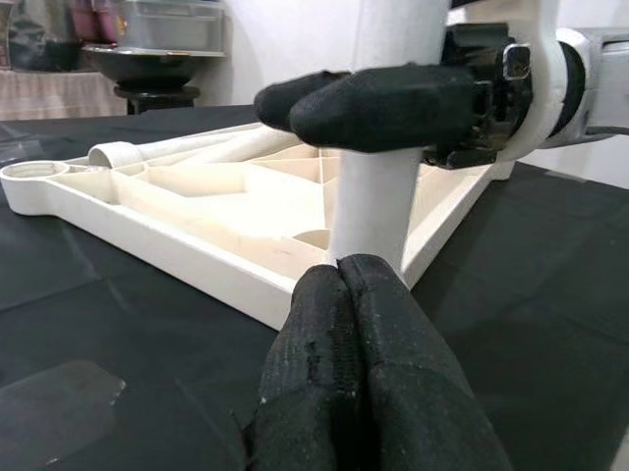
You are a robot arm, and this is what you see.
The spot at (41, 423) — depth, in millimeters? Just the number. 171
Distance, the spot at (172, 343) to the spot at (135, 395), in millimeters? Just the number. 36
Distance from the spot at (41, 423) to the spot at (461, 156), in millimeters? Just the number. 215
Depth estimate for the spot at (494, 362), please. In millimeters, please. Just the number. 235
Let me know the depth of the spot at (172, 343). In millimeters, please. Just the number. 218
